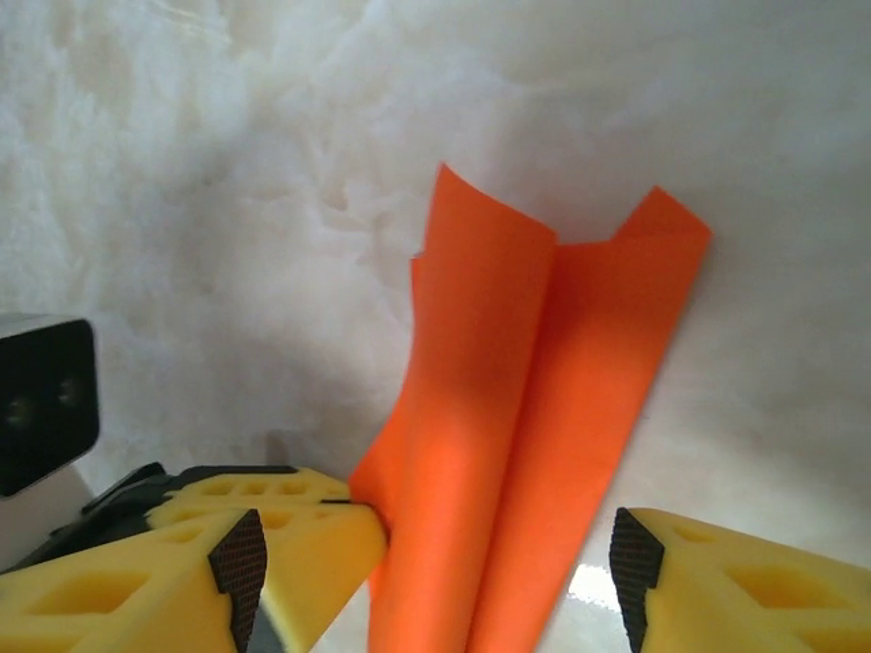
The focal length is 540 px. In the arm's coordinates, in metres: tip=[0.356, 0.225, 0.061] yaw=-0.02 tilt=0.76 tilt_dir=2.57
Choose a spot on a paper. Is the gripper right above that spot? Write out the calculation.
Paper: pixel (545, 381)
Where the gripper would land: (555, 468)
Offset right in the image ≈ -0.002 m
Offset up in the image ≈ 0.021 m
Image right, in the arm's axes = (cos(yaw), sin(yaw)) = (cos(-0.02), sin(-0.02)) = (1.000, -0.020)
Image up, in the arm's axes = (-sin(yaw), cos(yaw)) = (0.020, 1.000)
Move = offset right · image right + offset up · image up = -0.002 · (1.000, -0.020) + 0.021 · (0.020, 1.000) = (-0.002, 0.021) m
Goal = tip + move = (0.356, 0.225) + (-0.002, 0.021) = (0.354, 0.246) m
Distance to move = √((-0.002)² + 0.021²) = 0.021 m
Lined up (within 0.02 m)? 0.021 ≥ 0.02, so no
